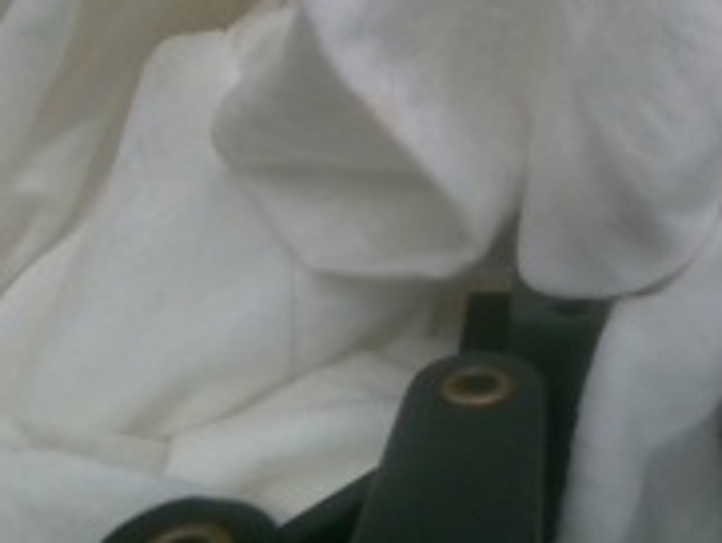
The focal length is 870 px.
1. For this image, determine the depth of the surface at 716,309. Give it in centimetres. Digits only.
8
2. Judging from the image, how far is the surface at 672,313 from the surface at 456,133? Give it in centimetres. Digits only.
3
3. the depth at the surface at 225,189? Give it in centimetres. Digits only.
11
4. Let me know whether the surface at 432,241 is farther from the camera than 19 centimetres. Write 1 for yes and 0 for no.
0
